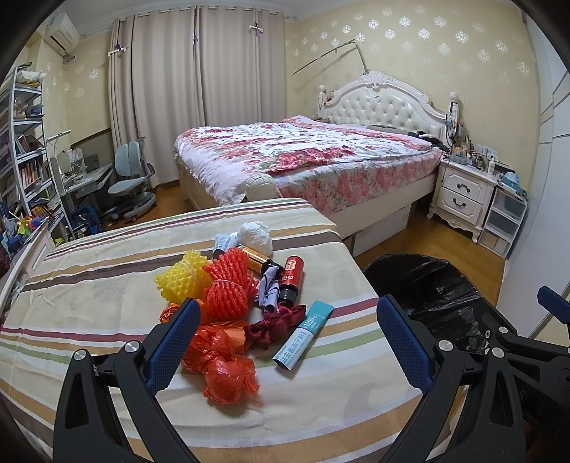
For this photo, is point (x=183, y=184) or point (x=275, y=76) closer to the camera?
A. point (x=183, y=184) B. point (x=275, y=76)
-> A. point (x=183, y=184)
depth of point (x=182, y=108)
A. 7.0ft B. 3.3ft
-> A. 7.0ft
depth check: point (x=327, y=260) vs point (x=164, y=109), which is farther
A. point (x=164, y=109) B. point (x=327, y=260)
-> A. point (x=164, y=109)
